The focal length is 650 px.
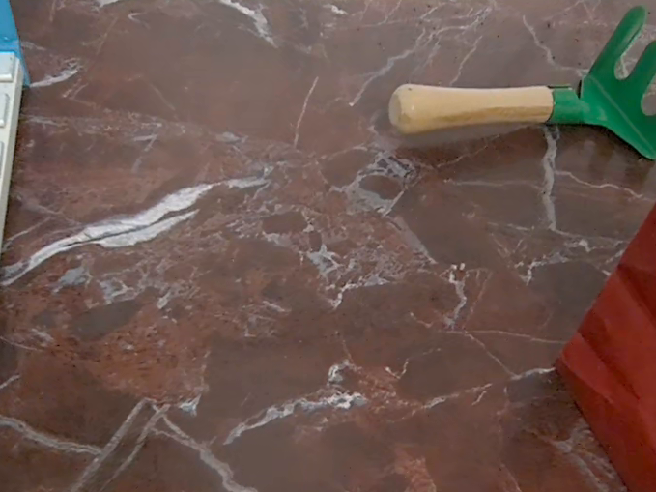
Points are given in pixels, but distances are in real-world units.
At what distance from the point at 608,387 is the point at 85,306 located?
200 millimetres

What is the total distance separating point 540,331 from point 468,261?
0.045 meters

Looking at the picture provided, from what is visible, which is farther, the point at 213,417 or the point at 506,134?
the point at 506,134

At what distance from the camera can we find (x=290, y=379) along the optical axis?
24.4 cm

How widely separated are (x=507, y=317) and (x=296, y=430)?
0.349 feet

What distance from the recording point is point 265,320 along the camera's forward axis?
0.262 metres

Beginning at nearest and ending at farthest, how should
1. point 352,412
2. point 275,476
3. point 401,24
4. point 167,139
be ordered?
point 275,476 < point 352,412 < point 167,139 < point 401,24

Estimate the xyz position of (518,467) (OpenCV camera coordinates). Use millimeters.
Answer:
(70, 77, 229)

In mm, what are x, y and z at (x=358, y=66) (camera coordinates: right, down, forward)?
(17, -92, 393)

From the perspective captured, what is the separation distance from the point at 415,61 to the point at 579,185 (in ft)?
0.397

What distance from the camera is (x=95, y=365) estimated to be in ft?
0.785

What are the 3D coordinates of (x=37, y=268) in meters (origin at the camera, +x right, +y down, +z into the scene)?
(-0.119, 0.010, 0.268)

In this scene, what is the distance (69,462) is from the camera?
0.694ft

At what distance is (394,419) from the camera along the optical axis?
0.237 meters

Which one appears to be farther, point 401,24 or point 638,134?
point 401,24

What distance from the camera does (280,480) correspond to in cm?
21.5

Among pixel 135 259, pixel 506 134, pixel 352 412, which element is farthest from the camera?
pixel 506 134

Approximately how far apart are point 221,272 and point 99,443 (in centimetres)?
8.6

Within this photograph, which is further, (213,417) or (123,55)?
(123,55)

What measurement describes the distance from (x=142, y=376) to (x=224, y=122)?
14.9cm

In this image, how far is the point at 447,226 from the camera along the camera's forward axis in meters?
0.312

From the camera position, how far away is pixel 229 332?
0.841 ft

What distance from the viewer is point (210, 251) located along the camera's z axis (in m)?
0.284
